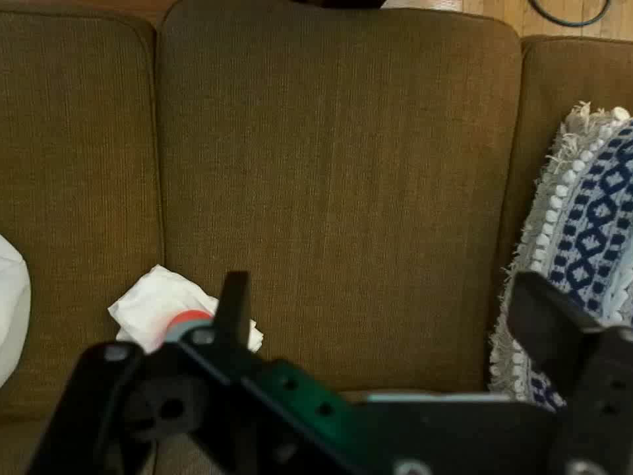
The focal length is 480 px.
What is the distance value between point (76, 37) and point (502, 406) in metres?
0.717

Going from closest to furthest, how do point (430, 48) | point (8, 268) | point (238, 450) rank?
point (238, 450)
point (8, 268)
point (430, 48)

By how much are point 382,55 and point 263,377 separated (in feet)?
2.252

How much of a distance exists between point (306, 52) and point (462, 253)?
0.382m

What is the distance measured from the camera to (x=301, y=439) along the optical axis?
7.9cm

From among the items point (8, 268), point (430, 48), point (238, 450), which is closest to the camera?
point (238, 450)

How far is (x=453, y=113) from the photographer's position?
0.736 meters

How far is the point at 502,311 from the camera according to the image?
775 mm

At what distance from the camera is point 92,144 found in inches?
25.79

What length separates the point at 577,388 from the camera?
0.311 ft

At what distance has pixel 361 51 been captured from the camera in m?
0.701

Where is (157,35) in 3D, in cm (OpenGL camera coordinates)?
(-22.2, 28.3, -66.5)

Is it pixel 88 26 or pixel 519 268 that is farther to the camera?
pixel 519 268

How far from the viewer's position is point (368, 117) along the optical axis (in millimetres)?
713

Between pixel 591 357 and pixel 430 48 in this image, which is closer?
pixel 591 357

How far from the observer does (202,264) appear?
700mm

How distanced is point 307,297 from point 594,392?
0.642m

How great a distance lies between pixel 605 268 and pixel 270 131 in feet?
1.545

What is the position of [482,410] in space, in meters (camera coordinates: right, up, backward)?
(0.032, -0.034, -0.097)

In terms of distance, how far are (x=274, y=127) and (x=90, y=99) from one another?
0.840ft

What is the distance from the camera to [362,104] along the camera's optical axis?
2.327 feet

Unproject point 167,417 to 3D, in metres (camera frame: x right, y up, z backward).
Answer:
(-0.035, -0.043, -0.112)
